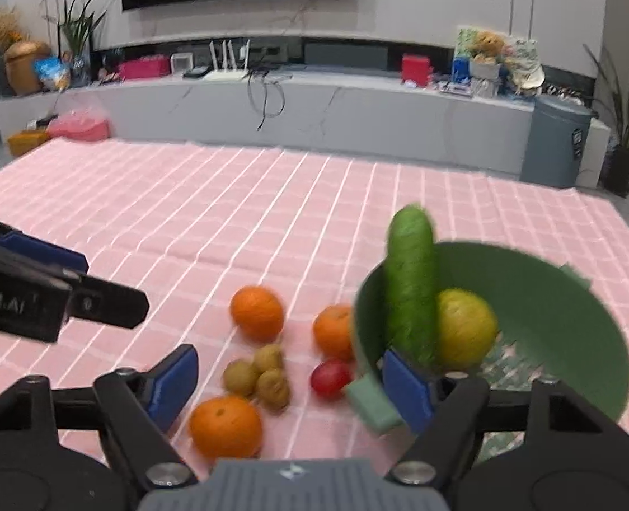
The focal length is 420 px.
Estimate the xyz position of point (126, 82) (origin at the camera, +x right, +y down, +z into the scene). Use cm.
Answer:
(-95.7, -89.0, 186.3)

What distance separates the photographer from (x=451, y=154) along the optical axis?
1713mm

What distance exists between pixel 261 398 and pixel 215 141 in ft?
5.847

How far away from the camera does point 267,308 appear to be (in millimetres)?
321

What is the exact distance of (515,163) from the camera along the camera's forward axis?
165.6 centimetres

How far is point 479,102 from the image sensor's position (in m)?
1.561

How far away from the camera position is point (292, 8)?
5.573 feet

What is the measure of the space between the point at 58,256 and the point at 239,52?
6.323 ft

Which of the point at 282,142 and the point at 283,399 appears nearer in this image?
the point at 283,399

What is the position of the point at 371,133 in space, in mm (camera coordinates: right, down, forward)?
(249, -523, 1737)

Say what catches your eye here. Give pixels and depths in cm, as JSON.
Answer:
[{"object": "cucumber", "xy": [411, 288], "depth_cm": 26.3}, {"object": "grey bin", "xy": [557, 140], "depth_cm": 135.4}, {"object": "small red fruit", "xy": [331, 379], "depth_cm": 28.2}, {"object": "green colander bowl", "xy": [573, 313], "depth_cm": 27.7}, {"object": "lemon", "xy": [465, 327], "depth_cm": 27.7}]

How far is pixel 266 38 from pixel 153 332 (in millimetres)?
1842

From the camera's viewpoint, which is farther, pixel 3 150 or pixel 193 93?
pixel 3 150

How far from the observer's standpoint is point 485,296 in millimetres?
324

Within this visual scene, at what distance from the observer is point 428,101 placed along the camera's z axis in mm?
1606

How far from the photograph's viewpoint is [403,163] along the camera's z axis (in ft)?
5.851

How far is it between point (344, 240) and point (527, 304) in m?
0.224

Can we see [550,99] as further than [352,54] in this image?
No
